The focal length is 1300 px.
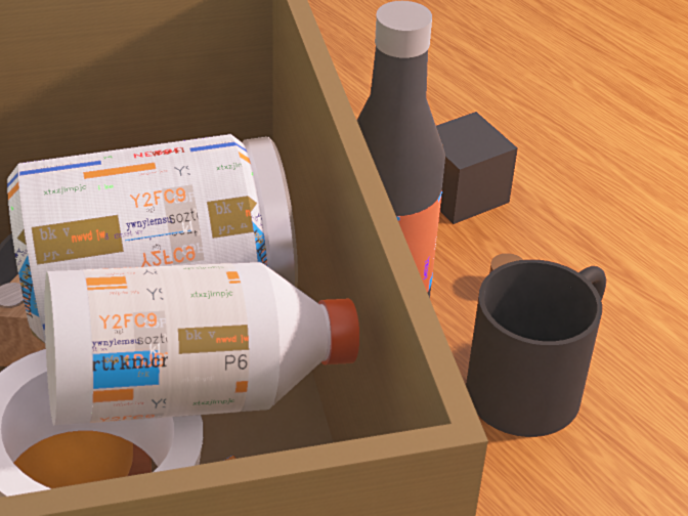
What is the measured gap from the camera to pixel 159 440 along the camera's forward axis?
61.9 cm

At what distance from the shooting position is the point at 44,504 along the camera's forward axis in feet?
1.536

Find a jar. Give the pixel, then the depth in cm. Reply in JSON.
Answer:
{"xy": [151, 212], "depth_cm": 60.2}

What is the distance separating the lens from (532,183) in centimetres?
96.6

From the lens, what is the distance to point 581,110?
40.83 inches

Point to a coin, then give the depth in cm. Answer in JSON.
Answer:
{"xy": [8, 296], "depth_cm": 68.2}

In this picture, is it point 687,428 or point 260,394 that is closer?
point 260,394

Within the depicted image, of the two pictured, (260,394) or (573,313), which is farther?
(573,313)

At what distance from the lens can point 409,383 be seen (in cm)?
56.3

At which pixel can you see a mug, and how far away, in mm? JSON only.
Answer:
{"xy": [528, 370], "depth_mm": 747}

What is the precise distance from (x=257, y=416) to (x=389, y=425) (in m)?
0.189

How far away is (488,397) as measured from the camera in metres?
0.778

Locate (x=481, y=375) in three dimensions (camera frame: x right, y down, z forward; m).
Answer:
(0.082, 0.070, 0.775)

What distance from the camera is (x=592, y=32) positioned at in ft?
3.683

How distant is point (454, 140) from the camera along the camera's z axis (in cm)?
91.9

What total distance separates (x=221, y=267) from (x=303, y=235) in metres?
0.205

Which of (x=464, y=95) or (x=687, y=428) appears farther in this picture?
(x=464, y=95)

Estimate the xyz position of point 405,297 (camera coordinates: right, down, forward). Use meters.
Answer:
(0.026, 0.017, 0.554)

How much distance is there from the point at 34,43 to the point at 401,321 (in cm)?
32.2

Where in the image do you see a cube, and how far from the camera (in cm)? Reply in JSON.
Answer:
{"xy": [474, 167], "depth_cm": 90.2}

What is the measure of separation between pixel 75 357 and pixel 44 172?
115mm
